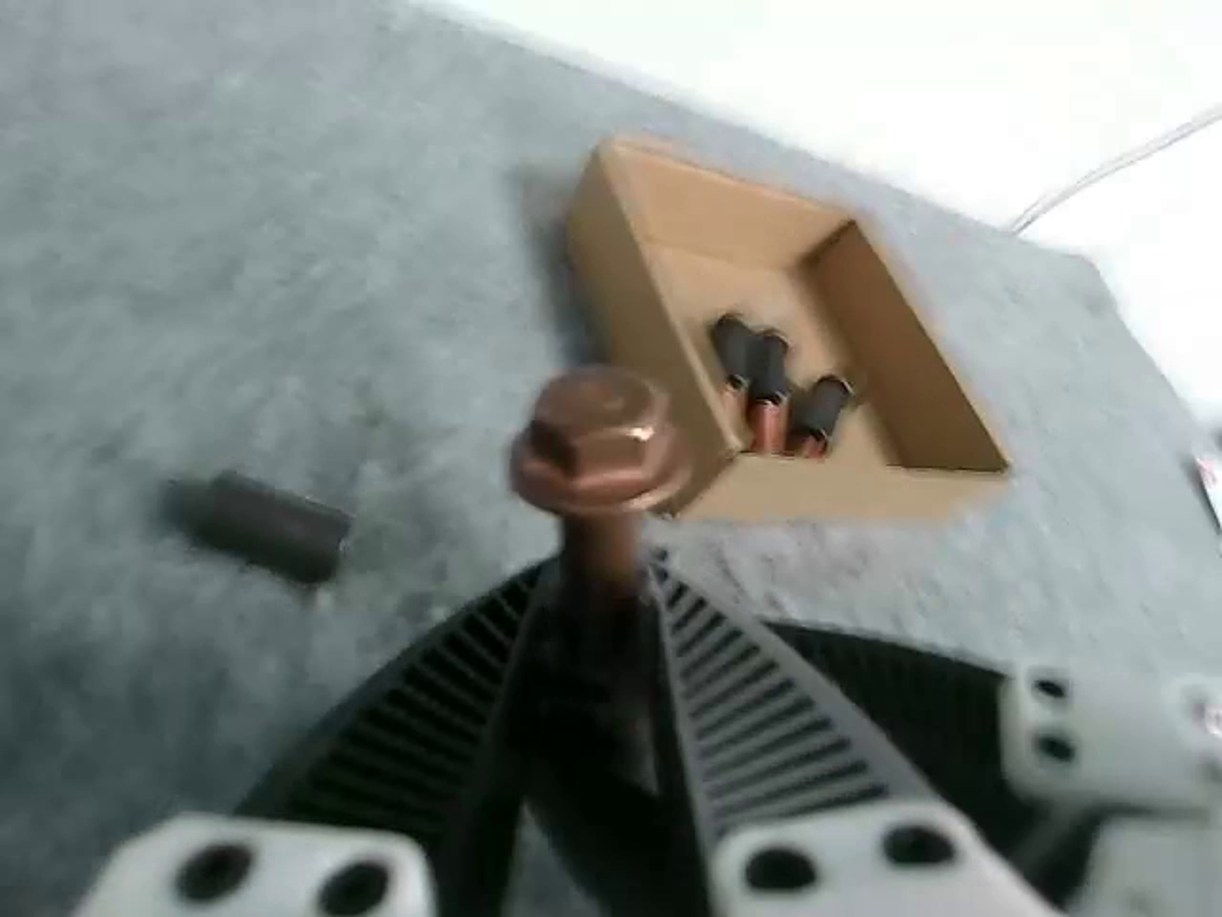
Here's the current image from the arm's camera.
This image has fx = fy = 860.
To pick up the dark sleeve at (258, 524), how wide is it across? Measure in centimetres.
1.8 centimetres
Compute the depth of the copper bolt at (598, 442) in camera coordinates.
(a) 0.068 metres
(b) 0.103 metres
b
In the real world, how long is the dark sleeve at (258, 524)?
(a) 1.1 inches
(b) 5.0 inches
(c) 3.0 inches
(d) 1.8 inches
d
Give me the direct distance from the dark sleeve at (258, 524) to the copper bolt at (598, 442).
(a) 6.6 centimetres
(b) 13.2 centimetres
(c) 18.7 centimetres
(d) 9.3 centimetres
b
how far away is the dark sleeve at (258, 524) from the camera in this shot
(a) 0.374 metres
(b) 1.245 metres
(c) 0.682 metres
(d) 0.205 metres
d
